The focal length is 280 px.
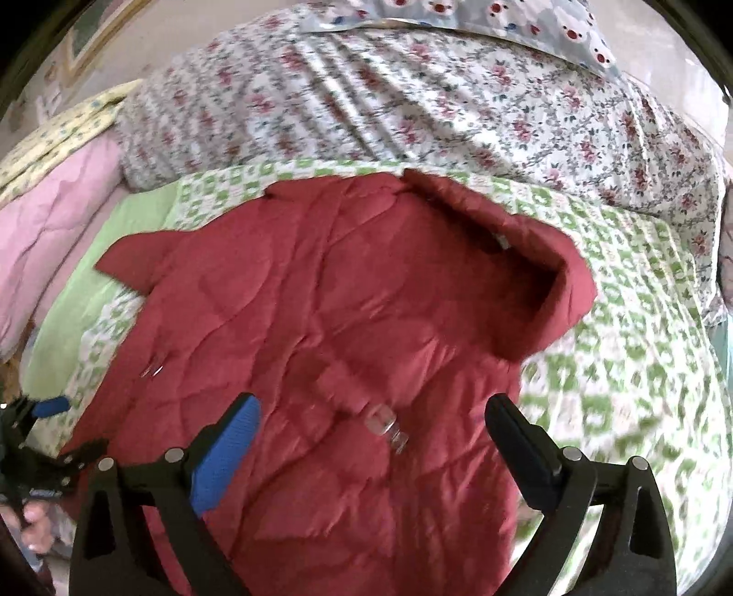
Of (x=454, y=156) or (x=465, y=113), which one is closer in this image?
(x=465, y=113)

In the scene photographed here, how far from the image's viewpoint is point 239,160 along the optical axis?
1.621 ft

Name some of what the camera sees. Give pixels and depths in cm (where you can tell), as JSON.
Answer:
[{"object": "pink quilt", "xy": [51, 229]}, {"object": "floral quilt", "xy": [412, 106], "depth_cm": 37.6}]

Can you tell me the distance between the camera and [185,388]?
251 mm

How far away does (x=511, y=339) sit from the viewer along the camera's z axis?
0.806 feet

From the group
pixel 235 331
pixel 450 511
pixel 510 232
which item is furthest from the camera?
pixel 235 331

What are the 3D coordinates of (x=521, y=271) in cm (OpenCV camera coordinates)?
(16.7, -4.7, 28.1)

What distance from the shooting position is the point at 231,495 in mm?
187

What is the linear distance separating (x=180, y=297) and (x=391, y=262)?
0.898ft

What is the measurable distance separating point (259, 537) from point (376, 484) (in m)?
0.109

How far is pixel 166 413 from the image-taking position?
23.1 centimetres

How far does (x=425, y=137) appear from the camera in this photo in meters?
0.430

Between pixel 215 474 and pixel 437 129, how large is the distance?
0.523 metres

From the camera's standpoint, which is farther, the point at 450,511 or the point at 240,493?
the point at 240,493

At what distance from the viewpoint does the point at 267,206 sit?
0.359 meters

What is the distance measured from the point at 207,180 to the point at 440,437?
66.6cm

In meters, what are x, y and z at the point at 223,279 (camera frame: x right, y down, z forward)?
(-0.181, -0.042, 0.310)

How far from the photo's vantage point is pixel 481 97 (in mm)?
353
